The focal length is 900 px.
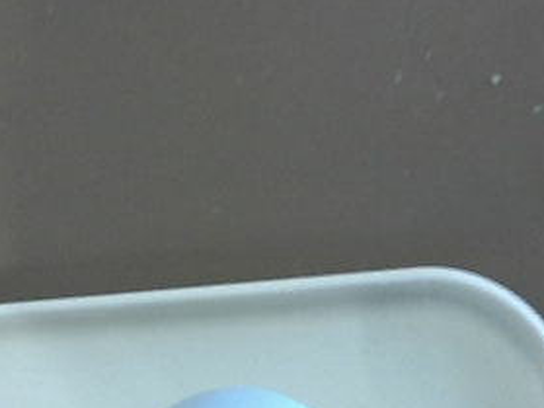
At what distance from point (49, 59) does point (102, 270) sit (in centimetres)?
6.3

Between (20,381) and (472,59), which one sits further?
(20,381)

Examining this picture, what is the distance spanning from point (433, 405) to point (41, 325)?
116mm

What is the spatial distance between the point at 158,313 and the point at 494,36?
12.0 centimetres

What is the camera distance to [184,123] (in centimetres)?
25.4

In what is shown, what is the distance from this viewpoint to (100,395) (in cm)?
26.7

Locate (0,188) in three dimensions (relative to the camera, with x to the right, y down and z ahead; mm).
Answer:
(-80, -5, 271)

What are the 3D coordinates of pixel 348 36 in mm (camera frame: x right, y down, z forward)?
(20, -45, 239)

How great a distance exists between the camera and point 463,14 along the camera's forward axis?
23.1 cm

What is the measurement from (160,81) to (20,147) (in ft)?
0.16

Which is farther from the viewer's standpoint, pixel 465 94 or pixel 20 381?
pixel 20 381

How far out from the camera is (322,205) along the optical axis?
0.24 m

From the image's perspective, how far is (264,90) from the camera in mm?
247

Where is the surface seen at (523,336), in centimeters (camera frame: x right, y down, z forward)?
(6.4, 3.4, 22.9)

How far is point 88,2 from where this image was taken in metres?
0.26

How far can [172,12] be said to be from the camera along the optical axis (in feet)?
0.83

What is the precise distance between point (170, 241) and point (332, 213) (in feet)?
0.16

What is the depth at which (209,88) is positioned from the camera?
0.25 metres

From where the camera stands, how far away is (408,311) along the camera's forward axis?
240 mm

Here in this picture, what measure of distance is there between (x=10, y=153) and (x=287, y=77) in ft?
0.28

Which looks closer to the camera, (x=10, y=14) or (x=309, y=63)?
(x=309, y=63)
